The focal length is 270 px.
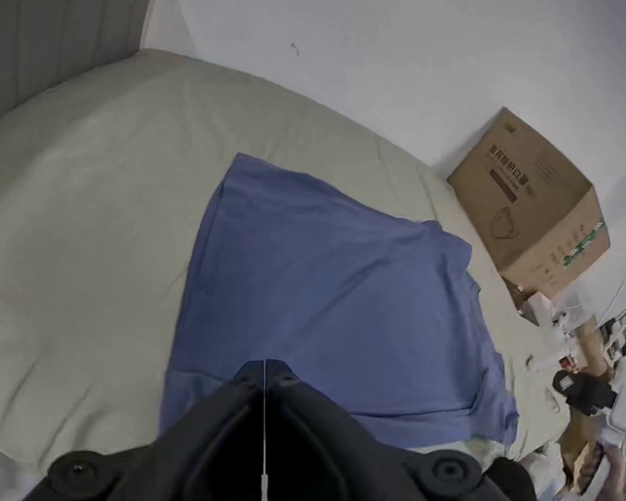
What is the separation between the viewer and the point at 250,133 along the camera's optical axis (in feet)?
1.777

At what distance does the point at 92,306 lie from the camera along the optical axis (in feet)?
0.638

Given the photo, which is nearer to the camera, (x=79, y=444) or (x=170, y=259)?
(x=79, y=444)

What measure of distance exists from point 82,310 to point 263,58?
40.63 inches

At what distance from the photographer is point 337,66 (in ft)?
2.911

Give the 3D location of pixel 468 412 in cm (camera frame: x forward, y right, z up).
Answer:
(35.4, 27.3, -26.3)

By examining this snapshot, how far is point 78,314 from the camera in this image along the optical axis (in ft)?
0.595

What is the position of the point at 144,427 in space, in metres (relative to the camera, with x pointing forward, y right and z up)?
(0.162, -0.134, -0.151)

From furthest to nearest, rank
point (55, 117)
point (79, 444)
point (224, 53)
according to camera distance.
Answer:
point (224, 53)
point (55, 117)
point (79, 444)

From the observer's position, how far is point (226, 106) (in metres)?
0.585

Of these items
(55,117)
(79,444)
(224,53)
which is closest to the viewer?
(79,444)

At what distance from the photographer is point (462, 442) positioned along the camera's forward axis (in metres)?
0.317

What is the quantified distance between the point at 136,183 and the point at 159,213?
0.222ft

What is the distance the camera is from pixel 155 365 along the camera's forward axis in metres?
0.199

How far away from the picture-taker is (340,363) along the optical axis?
0.987ft

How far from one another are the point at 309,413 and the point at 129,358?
206 mm

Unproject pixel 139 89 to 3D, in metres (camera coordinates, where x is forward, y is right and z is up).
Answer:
(0.475, -0.398, 0.399)

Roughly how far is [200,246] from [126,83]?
1.789ft

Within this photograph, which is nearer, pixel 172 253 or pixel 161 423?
pixel 161 423

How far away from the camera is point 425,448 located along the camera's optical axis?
0.919ft

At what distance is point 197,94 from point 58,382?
683mm

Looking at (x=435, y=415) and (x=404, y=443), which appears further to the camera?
(x=435, y=415)

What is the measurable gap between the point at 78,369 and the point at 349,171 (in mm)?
649
